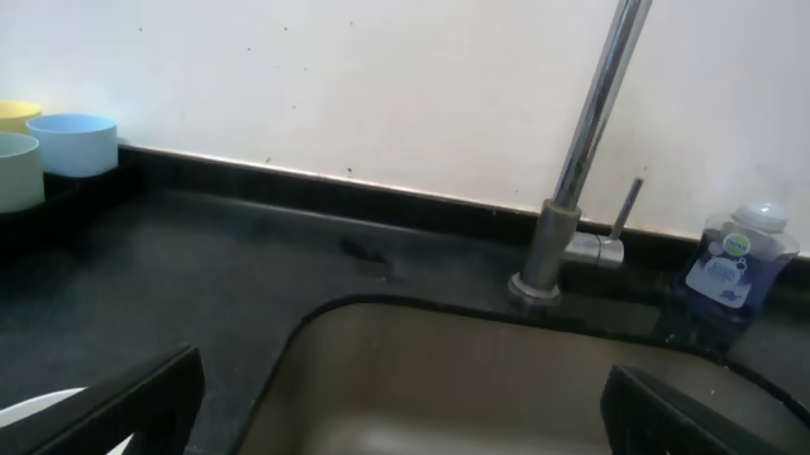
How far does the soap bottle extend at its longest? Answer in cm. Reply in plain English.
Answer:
The object referred to as the soap bottle is roughly 12.3 cm long.
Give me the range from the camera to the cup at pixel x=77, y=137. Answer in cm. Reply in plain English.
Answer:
The range from the camera to the cup at pixel x=77, y=137 is 41.4 cm.
